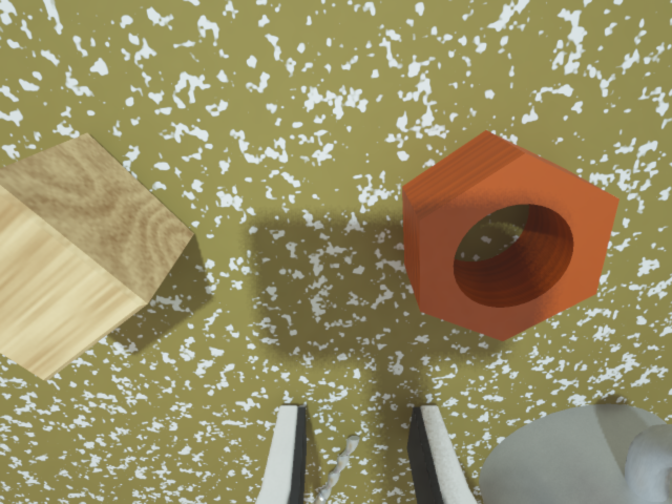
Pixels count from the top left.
Prompt: What's the distance from my viewpoint to the cube at [77, 252]? Use a full sentence.
Response: The cube at [77, 252] is at a depth of 6.8 cm.

Prompt: Check whether point [212, 358] lies at a greater depth than point [441, 82]. Return a boolean.
Response: True

Prompt: In this photo, does the nut at [530, 265] lie less than 5.3 cm from the point the shot was taken from? Return a boolean.
Response: False

Prompt: Where along the depth axis is point [594, 44], counting from the camera? Use a full sentence.
Response: The camera's distance to point [594, 44] comes out to 8.2 cm.

